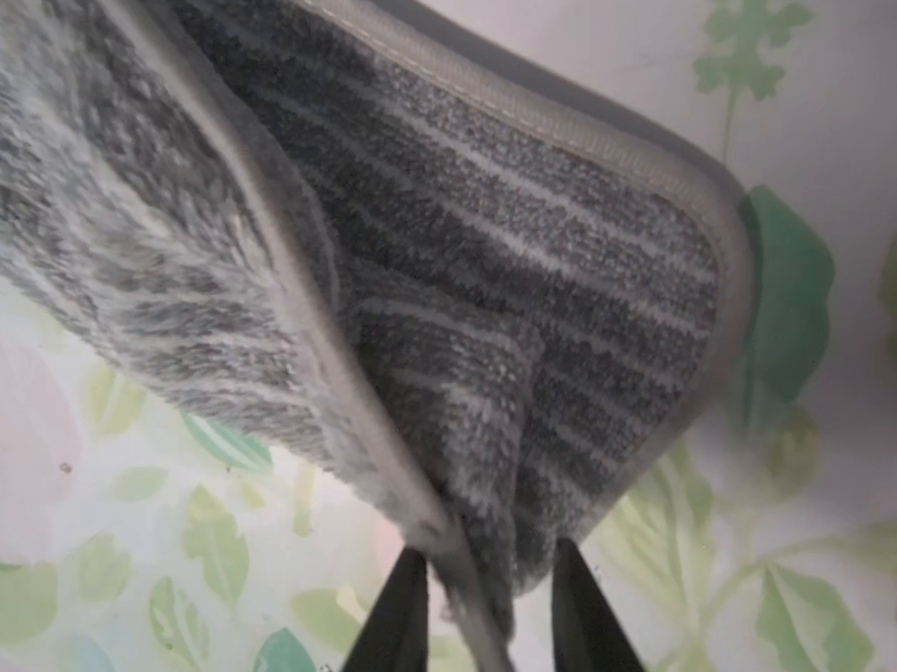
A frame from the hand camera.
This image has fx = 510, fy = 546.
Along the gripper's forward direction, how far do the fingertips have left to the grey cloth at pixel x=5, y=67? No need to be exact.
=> 0.05 metres
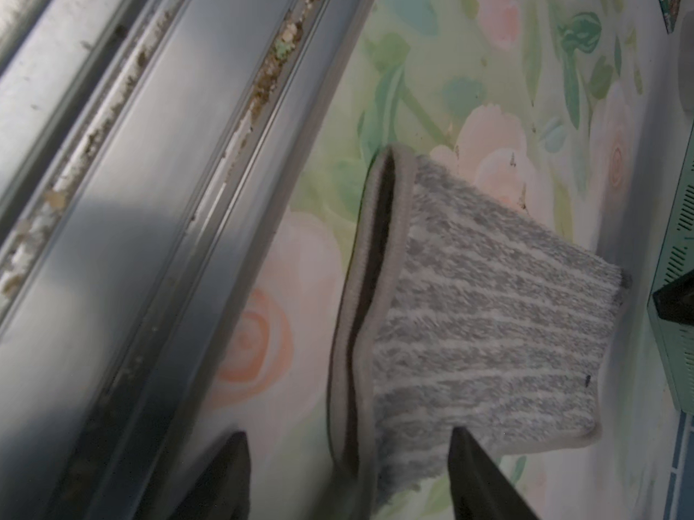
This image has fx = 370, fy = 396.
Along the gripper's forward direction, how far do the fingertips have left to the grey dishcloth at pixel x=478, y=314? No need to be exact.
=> 0.06 metres
